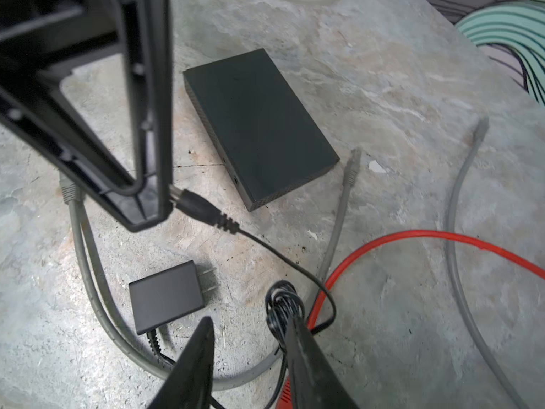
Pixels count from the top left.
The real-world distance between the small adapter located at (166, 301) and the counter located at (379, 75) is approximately 36.4 cm.
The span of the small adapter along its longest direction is 4.9 cm.
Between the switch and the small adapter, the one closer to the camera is the small adapter.
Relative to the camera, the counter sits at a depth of 33.2 cm.
